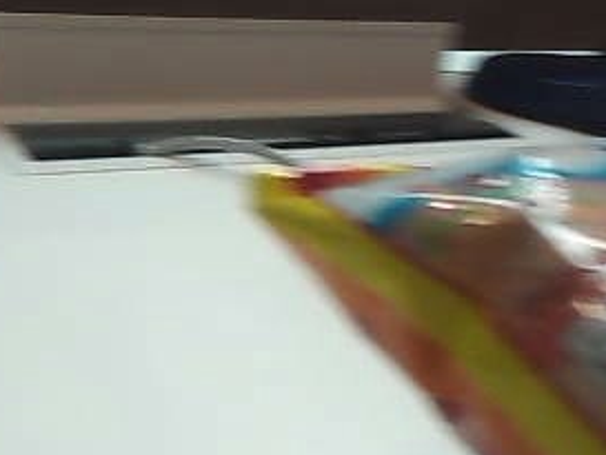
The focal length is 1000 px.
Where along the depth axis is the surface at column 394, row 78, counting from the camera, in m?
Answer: 0.788 m
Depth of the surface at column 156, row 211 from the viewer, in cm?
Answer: 52.8 cm
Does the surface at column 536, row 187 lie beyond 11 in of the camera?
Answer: No
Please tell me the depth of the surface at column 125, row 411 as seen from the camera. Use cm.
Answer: 36.6 cm
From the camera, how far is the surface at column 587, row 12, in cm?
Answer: 92.0 cm
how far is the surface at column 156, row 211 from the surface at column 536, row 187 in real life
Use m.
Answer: 0.336 m
